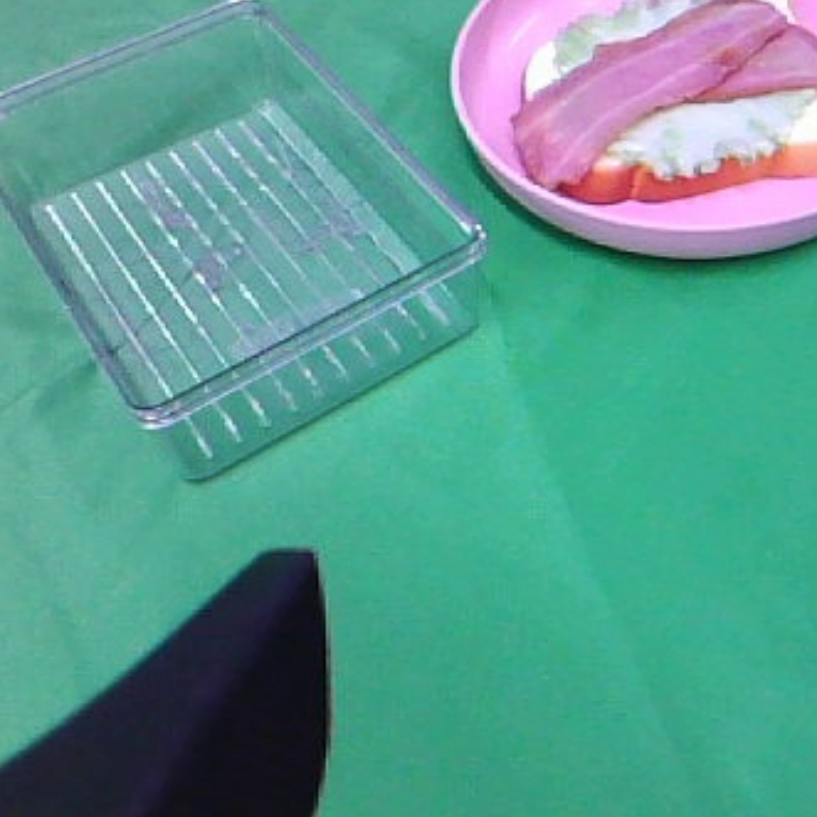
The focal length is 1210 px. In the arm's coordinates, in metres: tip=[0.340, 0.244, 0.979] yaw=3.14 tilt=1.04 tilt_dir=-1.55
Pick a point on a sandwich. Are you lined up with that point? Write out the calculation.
Sandwich: at (682, 92)
Spot straight below the gripper: below the picture
Offset right in the picture ≈ 0.038 m
Offset up in the picture ≈ 0.340 m
Picture right, in the arm's axes = (cos(yaw), sin(yaw)) = (cos(3.14), sin(3.14)) = (-1.000, 0.002)
Picture up, in the arm's axes = (-sin(yaw), cos(yaw)) = (-0.002, -1.000)
Move = offset right × picture right + offset up × picture up = 0.038 × (-1.000, 0.002) + 0.340 × (-0.002, -1.000) = (-0.039, -0.340) m
Target = tip + move = (0.340, 0.244) + (-0.039, -0.340) = (0.301, -0.096) m
Length of the move = √((-0.039)² + (-0.340)²) = 0.342 m
Lined up (within 0.02 m)? 0.342 ≥ 0.02, so no
